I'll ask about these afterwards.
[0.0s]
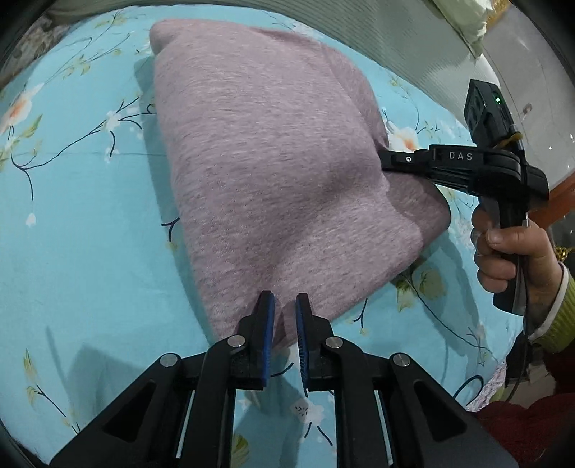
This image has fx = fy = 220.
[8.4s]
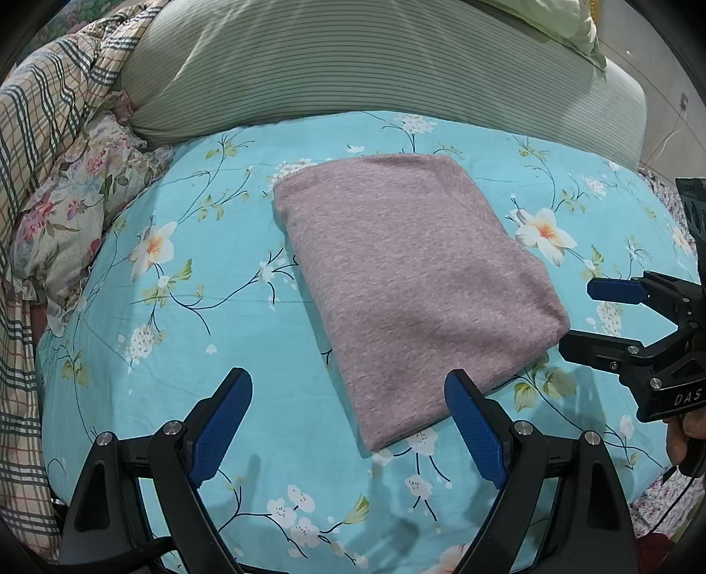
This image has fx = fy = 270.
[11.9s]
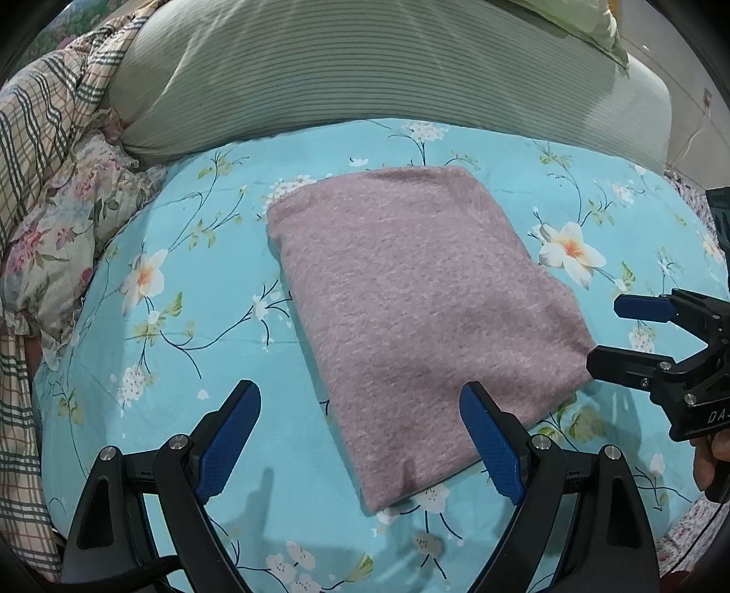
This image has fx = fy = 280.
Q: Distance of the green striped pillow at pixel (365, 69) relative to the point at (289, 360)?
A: roughly 444 millimeters
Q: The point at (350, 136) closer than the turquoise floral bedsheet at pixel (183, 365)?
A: no
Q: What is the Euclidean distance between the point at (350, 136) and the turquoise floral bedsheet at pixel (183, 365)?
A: roughly 417 millimeters
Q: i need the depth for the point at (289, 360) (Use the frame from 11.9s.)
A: roughly 260 millimeters
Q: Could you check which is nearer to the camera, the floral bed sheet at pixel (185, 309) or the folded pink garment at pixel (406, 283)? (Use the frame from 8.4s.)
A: the folded pink garment
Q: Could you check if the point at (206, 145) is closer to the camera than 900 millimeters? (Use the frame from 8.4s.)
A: yes
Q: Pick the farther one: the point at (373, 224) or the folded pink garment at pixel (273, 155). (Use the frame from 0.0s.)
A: the point at (373, 224)
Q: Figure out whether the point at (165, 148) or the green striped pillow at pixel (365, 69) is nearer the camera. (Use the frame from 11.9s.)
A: the green striped pillow at pixel (365, 69)
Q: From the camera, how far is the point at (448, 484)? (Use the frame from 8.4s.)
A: roughly 190 millimeters
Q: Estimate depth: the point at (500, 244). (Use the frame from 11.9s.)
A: roughly 253 millimeters
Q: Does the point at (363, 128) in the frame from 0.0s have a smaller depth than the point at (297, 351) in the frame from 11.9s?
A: yes
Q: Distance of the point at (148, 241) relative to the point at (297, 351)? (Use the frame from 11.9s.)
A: roughly 342 millimeters
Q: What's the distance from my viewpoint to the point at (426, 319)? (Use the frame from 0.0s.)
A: roughly 191 millimeters
